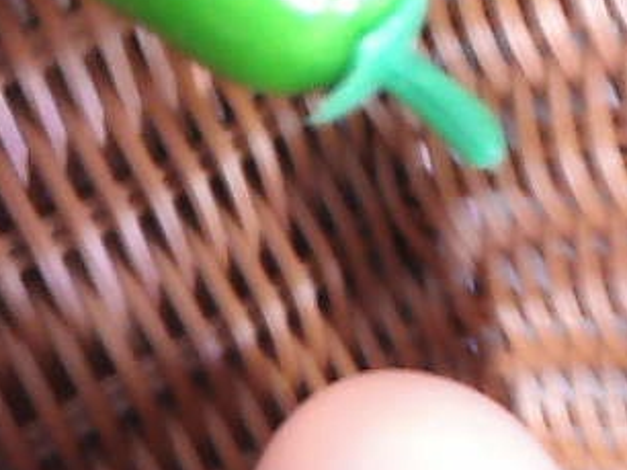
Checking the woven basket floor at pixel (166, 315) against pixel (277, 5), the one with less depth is pixel (277, 5).
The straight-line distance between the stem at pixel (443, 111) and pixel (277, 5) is 2 centimetres.
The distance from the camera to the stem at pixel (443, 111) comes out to 11 centimetres.
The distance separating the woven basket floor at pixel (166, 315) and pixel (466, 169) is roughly 5 centimetres.
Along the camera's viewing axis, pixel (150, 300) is 13 centimetres out.
